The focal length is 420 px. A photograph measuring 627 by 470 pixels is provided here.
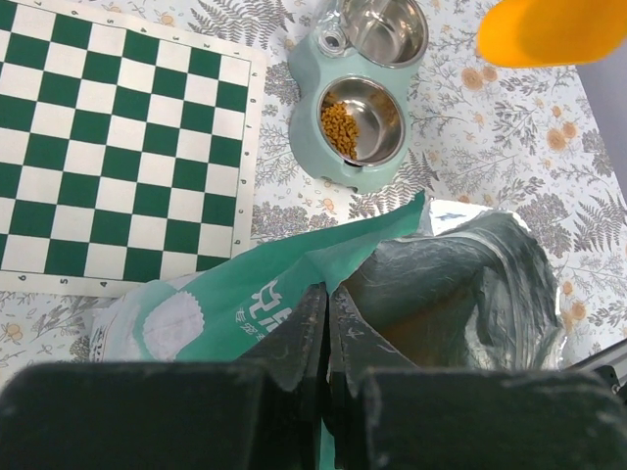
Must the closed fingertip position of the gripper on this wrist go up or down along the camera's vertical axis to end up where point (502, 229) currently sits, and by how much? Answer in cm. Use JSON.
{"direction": "up", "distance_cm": 2.3}

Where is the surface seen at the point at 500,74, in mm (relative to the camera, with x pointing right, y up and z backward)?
(309, 265, -681)

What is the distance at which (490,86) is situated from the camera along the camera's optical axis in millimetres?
669

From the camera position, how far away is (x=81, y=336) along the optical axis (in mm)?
439

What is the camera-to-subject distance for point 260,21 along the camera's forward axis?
1.869 ft

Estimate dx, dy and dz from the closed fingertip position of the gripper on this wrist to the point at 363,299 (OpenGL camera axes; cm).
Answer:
(1.9, -1.0, -5.2)

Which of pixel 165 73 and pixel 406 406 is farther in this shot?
pixel 165 73

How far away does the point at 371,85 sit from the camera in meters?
0.540

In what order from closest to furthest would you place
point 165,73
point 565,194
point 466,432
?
point 466,432 → point 165,73 → point 565,194

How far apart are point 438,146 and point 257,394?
627mm

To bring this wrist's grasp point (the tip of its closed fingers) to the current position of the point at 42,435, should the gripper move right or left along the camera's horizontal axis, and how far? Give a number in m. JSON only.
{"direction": "left", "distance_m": 0.025}

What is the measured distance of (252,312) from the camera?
0.170 metres

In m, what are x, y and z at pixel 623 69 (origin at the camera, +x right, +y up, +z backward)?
(0.535, 0.287, -0.698)

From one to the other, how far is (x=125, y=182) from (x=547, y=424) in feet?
1.665

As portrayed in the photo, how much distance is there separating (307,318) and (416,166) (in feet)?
1.731

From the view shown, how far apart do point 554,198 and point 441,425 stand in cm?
74.4

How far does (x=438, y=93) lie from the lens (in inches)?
25.02

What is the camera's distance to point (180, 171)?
49.9 centimetres

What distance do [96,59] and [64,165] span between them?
0.134m

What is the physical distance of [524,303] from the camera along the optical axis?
0.640ft

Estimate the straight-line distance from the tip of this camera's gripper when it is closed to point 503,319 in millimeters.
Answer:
99

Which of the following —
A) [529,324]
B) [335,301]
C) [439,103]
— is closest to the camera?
[335,301]

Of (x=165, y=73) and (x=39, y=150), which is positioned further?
(x=165, y=73)

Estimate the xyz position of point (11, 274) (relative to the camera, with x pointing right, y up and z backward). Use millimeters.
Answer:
(-302, -40, -431)

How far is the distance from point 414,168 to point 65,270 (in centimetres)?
44.9

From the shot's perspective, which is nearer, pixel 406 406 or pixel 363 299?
pixel 406 406

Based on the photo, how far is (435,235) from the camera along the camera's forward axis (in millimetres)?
205
